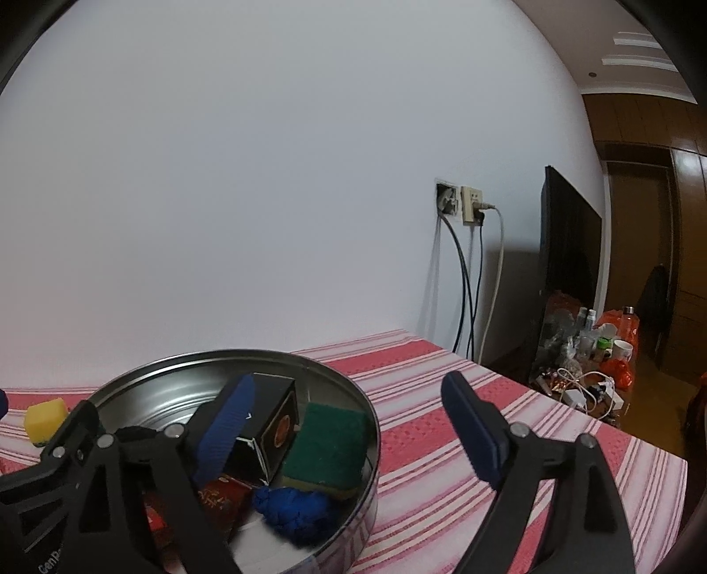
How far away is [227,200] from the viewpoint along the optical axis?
0.336m

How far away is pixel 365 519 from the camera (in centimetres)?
11.3

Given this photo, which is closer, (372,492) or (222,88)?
(372,492)

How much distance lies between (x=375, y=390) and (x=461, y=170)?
1.719 ft

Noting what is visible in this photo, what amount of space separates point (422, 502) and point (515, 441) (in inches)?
5.76

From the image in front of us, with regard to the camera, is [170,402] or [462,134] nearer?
[170,402]

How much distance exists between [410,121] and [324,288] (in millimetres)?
379

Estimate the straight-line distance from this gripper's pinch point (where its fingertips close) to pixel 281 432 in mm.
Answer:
109

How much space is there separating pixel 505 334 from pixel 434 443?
71.3 cm

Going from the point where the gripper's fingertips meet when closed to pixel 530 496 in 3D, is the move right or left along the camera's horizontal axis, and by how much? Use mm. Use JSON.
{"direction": "right", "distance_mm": 44}

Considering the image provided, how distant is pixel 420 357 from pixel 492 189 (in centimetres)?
51.6

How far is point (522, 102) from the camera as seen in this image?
0.630 m

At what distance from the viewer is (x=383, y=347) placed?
0.454m

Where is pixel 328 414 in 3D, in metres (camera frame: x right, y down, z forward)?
(-0.013, 0.087, 0.195)

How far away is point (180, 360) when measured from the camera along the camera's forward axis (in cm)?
25.4

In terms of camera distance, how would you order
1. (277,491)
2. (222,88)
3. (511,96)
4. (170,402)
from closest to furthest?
(277,491), (170,402), (222,88), (511,96)

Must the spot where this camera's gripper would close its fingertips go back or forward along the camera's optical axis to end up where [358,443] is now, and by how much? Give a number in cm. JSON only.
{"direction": "forward", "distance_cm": 4.2}

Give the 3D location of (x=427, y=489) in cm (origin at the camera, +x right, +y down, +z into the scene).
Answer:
(6.5, 14.9, 17.0)

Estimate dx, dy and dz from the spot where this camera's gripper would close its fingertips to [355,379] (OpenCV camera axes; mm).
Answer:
(12, 68, 224)

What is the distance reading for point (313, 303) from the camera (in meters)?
0.438

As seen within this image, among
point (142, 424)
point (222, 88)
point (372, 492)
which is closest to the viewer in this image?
point (372, 492)

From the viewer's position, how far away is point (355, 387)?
213mm

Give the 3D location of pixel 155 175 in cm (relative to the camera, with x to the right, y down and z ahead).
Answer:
(-26.0, -17.2, 27.2)

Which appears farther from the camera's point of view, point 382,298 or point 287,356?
point 382,298

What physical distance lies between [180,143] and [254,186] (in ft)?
0.439

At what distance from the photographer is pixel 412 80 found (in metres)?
0.424

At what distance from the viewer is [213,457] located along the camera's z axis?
69 millimetres
